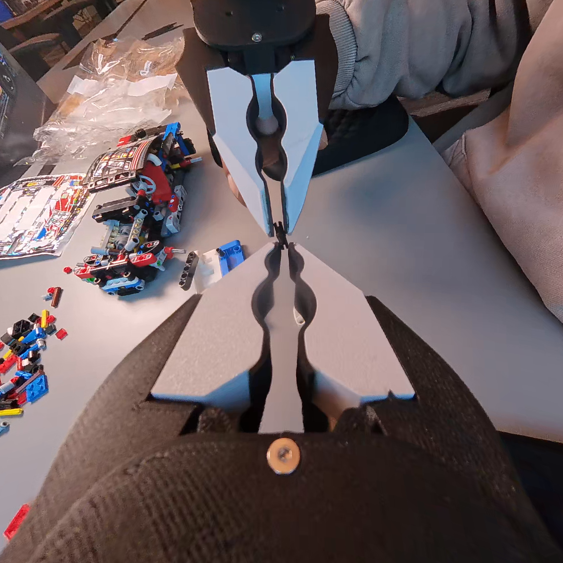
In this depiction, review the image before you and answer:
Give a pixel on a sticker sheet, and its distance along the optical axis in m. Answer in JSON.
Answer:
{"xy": [22, 215], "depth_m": 0.386}

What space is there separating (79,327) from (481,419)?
32.6 centimetres

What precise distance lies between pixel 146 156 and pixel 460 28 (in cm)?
35.0

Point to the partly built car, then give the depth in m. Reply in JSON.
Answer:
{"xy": [138, 220], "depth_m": 0.287}

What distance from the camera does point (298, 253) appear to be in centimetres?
12.0

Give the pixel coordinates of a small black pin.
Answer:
(280, 237)

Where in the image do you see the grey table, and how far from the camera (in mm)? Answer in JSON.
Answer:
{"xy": [400, 244], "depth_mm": 236}

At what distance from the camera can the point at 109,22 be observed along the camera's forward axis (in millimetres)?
988

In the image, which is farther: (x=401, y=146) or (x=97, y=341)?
(x=401, y=146)

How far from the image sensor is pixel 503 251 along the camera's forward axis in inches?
8.25

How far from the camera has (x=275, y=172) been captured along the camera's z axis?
1.035ft

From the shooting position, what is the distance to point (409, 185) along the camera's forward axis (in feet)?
0.880

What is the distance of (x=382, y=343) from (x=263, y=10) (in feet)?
0.643

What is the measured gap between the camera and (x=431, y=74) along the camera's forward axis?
28.5 cm

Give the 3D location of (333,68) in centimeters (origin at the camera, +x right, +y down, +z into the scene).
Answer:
(3.1, -12.4, 15.2)

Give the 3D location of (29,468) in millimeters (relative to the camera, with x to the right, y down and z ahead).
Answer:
(-189, 139, 214)

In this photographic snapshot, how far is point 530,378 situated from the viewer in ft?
0.542

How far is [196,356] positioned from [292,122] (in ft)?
0.444

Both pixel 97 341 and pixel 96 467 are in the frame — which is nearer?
pixel 96 467

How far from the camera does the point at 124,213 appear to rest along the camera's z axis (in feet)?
0.899

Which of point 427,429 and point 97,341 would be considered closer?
point 427,429
